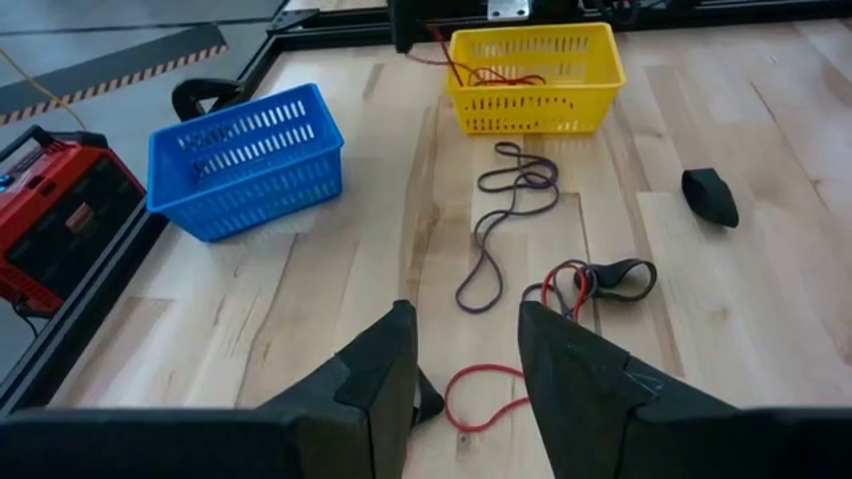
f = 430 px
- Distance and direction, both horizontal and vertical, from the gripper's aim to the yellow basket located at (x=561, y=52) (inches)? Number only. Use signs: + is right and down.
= [+4.8, -3.5]
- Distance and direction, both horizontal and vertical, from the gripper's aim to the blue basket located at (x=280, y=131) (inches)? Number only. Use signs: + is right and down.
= [-6.2, -0.6]
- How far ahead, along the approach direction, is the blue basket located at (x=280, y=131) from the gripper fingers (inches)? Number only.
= 13.1
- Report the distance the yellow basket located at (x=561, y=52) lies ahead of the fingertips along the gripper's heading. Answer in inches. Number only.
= 15.1
